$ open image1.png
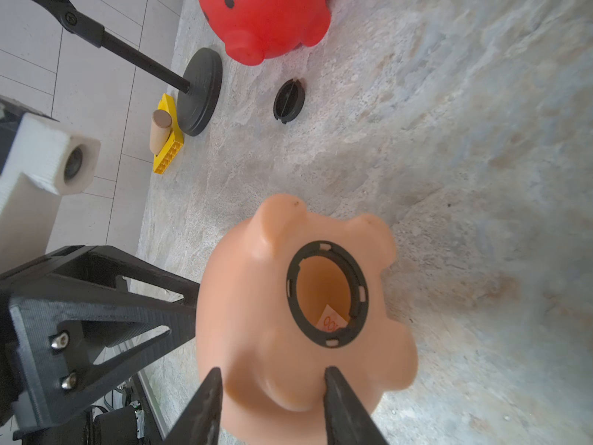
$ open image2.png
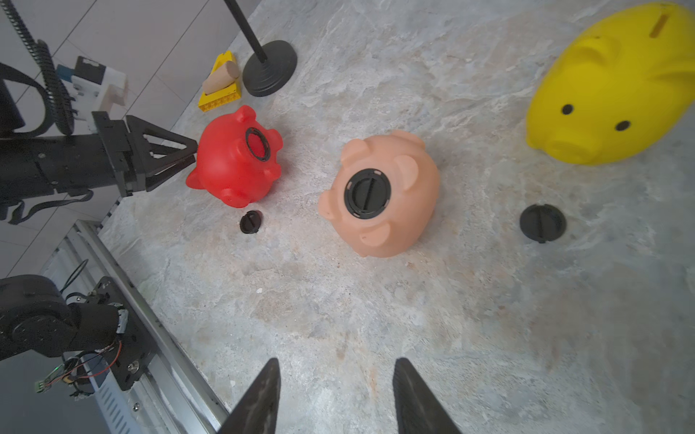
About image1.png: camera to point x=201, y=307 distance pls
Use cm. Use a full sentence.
Point x=201, y=307 is at a depth of 11.6cm.
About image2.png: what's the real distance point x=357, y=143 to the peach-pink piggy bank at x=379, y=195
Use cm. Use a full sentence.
The segment joining point x=357, y=143 and the peach-pink piggy bank at x=379, y=195 has a length of 4.9cm.
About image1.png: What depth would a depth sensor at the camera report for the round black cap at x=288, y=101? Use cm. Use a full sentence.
The distance from the camera to the round black cap at x=288, y=101 is 24.4cm.
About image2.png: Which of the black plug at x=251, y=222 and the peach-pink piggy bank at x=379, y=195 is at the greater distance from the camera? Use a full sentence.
Between the black plug at x=251, y=222 and the peach-pink piggy bank at x=379, y=195, the greater distance from the camera belongs to the black plug.
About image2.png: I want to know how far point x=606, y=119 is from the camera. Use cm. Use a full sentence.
The image puts point x=606, y=119 at a depth of 18.8cm.
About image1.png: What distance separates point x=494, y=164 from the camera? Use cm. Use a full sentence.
The camera depth at point x=494, y=164 is 14.2cm.
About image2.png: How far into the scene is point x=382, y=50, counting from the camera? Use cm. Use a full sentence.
The distance from the camera to point x=382, y=50 is 40.0cm.
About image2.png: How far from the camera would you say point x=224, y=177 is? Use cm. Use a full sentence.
The camera is separated from point x=224, y=177 by 31.1cm.
